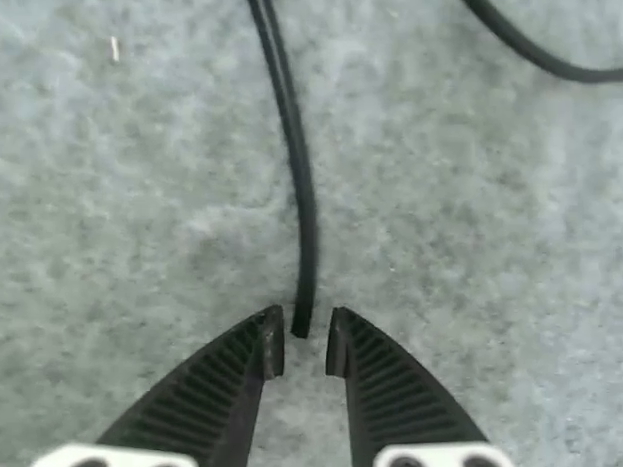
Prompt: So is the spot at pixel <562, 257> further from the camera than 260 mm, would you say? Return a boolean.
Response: False

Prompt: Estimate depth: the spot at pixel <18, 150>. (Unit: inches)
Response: Depth: 3.7 in.

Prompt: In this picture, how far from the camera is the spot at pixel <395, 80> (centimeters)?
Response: Maybe 11.0 cm.

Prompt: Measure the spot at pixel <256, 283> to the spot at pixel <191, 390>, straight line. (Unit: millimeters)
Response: The distance is about 35 mm.

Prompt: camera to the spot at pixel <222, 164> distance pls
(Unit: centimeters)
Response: I'd say 10.6 cm.

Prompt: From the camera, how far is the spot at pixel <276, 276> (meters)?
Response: Close to 0.120 m.

